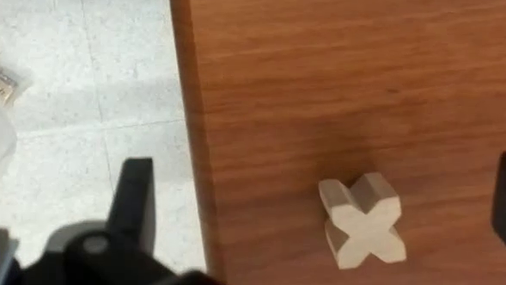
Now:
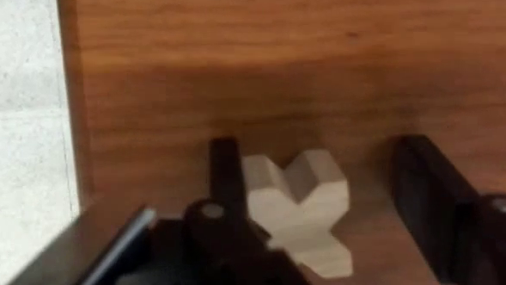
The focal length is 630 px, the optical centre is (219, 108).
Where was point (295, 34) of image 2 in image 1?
[352, 93]
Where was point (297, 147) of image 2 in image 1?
[358, 172]
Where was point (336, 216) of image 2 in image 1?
[393, 220]
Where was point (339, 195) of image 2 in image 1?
[395, 205]
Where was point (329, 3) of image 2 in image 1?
[374, 70]
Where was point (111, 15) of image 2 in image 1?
[223, 89]
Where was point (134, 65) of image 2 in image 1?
[240, 121]
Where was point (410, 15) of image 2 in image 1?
[432, 75]
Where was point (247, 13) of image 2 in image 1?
[318, 81]
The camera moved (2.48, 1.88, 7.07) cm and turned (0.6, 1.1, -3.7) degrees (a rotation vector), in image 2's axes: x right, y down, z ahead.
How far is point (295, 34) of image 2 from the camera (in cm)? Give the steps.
Match in image 1: (352, 93)
Lens distortion: small
Corrected for the turn = (352, 93) rotated by (-0.6, -1.1, 3.7) degrees = (340, 108)
Disparity in y = 108 - 34 = 74 px
Pixels from centre = 108 - 108 = 0 px
Depth = (focal length · move down - pixels from centre · move ahead) / disparity = (630 · 1.88 - 0 · 7.07) / 74 = (1184.4 - 0) / 74 = 1184.4 / 74 = 16.0 cm
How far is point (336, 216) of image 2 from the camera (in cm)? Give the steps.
Match in image 1: (393, 220)
Lens distortion: small
Corrected for the turn = (393, 220) rotated by (-0.6, -1.1, 3.7) degrees = (373, 237)
Disparity in x = 373 - 336 = 37 px
Pixels from centre = 373 - 219 = 154 px
Depth = (focal length · move right - pixels from centre · move ahead) / disparity = (630 · 2.48 - 154 · 7.07) / 37 = (1562.4 - 1088.78) / 37 = 473.62 / 37 = 12.8 cm
